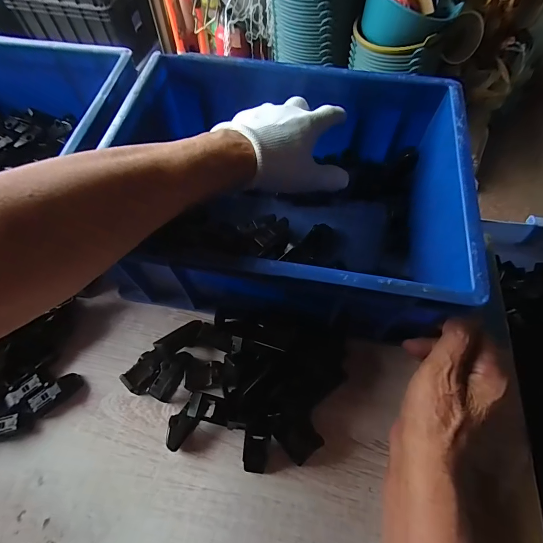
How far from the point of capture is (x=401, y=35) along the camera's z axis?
103.0cm

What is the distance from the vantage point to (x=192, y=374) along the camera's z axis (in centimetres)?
32.7

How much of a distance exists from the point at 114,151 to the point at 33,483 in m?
0.29

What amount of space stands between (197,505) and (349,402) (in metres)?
0.16

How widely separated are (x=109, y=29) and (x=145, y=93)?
1785 millimetres

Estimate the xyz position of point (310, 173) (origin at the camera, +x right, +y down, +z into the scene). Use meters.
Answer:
(0.040, -0.099, 0.340)

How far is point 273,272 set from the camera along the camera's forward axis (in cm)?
25.3

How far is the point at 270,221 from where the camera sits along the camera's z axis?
40.1 cm

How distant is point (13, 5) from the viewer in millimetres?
1688

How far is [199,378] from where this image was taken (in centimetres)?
32.6

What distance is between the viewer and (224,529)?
0.915 feet

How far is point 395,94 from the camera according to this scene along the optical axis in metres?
0.37

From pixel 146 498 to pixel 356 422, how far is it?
19.9cm

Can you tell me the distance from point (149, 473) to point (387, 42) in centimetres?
127.7

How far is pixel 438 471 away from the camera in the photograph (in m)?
0.23

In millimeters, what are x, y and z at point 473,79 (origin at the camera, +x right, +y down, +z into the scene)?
(808, -769, 1336)

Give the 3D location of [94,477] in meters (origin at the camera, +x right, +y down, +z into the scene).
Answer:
(-0.156, 0.181, 0.295)

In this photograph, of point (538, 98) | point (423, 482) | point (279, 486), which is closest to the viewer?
point (423, 482)

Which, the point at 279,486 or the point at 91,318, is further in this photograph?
the point at 91,318

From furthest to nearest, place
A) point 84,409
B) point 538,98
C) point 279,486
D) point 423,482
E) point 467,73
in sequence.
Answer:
point 538,98
point 467,73
point 84,409
point 279,486
point 423,482

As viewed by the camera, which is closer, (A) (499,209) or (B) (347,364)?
(B) (347,364)

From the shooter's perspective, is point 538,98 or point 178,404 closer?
point 178,404

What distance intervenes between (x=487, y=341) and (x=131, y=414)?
32.4 centimetres
